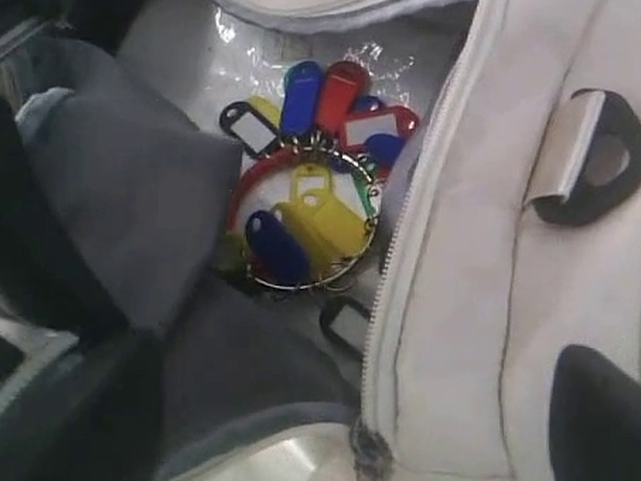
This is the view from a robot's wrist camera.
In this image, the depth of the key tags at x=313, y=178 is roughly 379mm.
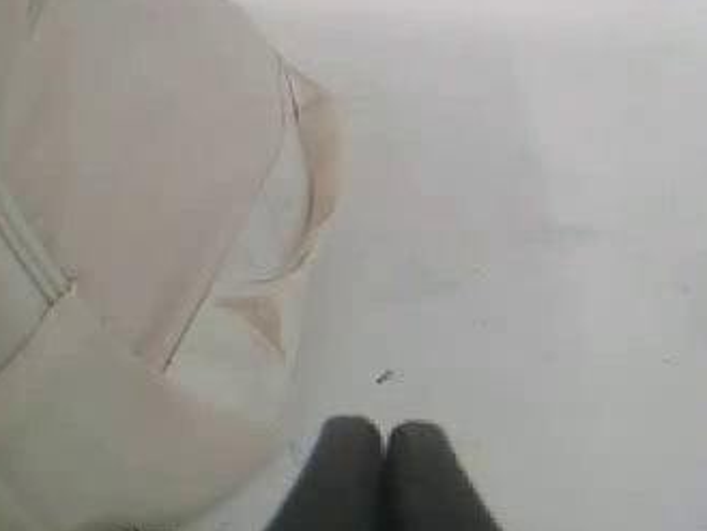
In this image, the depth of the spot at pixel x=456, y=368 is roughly 357mm.
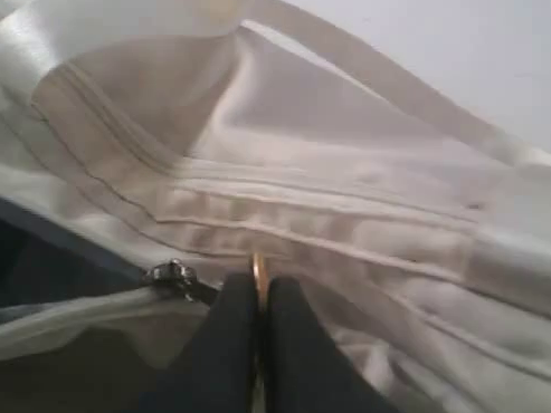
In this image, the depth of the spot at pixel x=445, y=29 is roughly 373mm.
